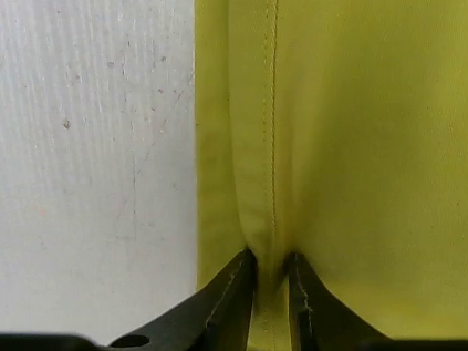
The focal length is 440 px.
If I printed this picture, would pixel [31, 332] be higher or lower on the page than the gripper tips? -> lower
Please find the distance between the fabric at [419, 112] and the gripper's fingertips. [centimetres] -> 6.9
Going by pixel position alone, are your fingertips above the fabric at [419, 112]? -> no
